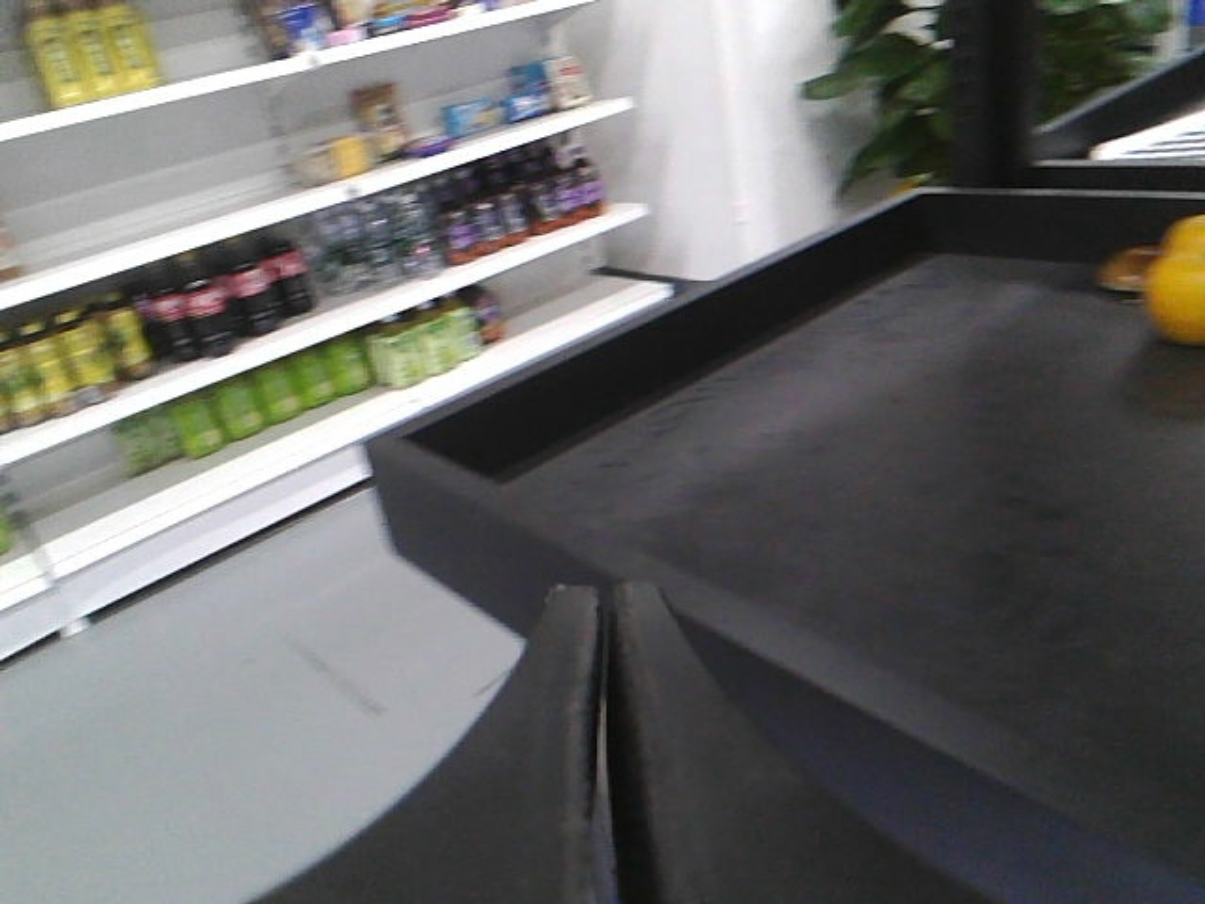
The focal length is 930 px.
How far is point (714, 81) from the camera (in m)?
2.62
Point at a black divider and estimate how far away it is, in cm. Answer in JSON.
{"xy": [496, 827], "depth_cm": 6.7}
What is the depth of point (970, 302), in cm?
90.7
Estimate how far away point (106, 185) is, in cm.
229.8
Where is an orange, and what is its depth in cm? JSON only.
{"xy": [1177, 274], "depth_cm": 71.4}
